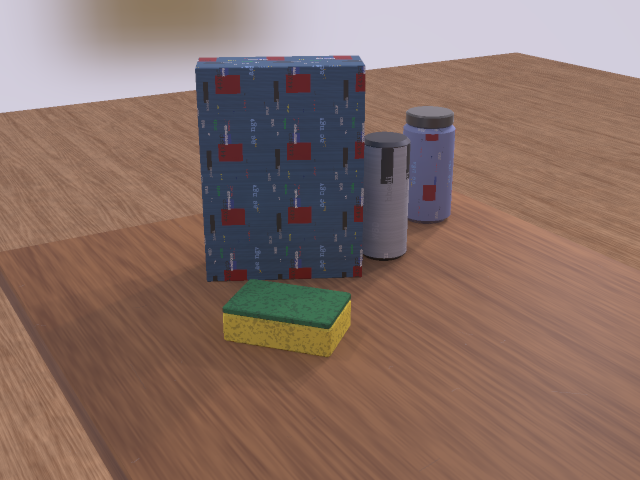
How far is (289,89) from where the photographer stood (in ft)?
2.71

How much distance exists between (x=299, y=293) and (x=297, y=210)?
0.11m

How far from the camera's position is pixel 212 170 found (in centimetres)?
85.2

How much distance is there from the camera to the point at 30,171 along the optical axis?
4.00m

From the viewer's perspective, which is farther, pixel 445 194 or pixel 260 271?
pixel 445 194

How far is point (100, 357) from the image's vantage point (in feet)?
2.46

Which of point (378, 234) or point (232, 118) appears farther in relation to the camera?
point (378, 234)

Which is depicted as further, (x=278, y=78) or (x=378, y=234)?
(x=378, y=234)

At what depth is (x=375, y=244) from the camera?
36.91 inches

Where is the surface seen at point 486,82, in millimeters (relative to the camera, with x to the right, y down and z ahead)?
(1134, -1072, 5866)

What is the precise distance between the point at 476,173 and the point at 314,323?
10.892ft

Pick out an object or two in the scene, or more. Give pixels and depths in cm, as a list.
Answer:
- box (282, 166): 85.5 cm
- sponge (287, 317): 74.7 cm

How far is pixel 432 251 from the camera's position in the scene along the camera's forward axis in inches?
38.27

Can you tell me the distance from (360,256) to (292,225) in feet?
0.26

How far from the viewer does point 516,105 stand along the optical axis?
5227 millimetres

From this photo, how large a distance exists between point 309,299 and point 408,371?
0.11 metres

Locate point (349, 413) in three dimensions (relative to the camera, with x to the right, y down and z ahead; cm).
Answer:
(2.3, 13.5, 66.9)

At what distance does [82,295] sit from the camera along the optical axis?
2.845ft
